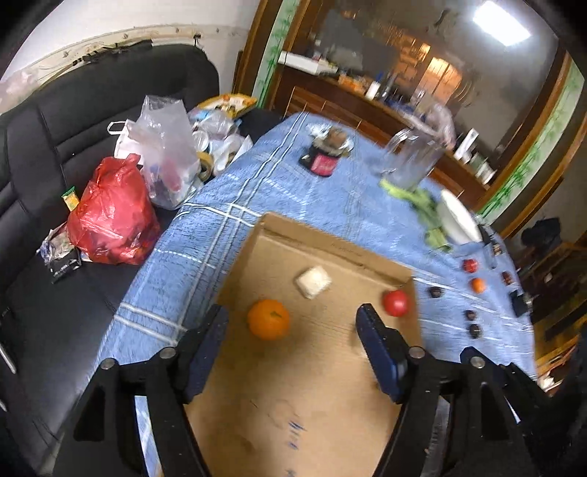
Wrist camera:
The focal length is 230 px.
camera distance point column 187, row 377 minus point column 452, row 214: -0.319 meters
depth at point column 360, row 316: 0.110 meters
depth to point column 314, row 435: 0.147 meters
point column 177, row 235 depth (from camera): 0.227 meters
